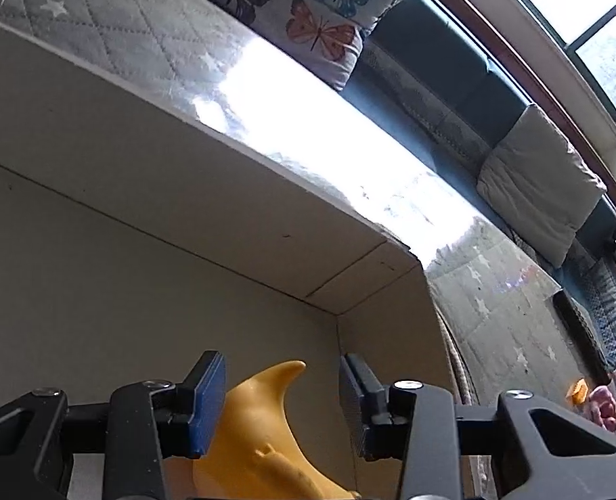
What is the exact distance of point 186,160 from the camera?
0.211 metres

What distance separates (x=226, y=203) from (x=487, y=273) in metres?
0.389

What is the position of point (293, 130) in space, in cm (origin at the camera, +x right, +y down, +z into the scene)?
(-1.2, -10.1, 41.8)

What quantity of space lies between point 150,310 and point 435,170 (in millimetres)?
1612

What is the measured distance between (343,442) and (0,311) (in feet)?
0.591

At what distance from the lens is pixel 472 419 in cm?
9.4

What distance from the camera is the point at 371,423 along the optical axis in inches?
4.15

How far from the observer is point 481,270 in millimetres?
532

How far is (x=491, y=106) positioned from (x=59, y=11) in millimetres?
1857

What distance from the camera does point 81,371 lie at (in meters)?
0.179

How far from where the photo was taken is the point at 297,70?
0.500 m

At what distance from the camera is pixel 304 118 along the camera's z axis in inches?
17.49

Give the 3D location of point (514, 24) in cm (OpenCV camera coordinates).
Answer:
(108.1, -115.7, 225.8)

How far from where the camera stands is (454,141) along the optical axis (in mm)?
1936

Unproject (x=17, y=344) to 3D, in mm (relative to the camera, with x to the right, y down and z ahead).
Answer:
(-109, 36, 165)

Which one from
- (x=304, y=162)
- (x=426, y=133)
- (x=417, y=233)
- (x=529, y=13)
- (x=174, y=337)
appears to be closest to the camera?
(x=174, y=337)

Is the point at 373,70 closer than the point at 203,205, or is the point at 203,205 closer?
the point at 203,205

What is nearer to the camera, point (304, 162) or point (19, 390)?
point (19, 390)

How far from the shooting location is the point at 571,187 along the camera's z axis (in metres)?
1.944

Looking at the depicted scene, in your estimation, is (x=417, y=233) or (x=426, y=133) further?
(x=426, y=133)

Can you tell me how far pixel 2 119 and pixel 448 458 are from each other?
0.204 meters

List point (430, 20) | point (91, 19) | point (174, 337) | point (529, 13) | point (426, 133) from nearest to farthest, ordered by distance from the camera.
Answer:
1. point (174, 337)
2. point (91, 19)
3. point (430, 20)
4. point (426, 133)
5. point (529, 13)

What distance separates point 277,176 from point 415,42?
171.4 centimetres
